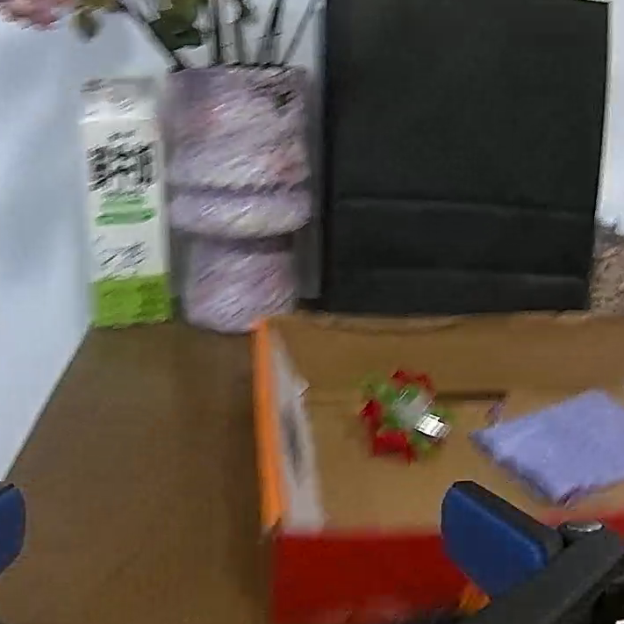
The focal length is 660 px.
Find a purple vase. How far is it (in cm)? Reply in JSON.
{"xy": [232, 125], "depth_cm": 53.0}
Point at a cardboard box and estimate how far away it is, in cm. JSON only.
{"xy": [363, 576], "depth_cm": 26.5}
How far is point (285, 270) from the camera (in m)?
0.616
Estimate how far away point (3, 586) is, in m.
0.318
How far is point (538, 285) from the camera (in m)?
0.578
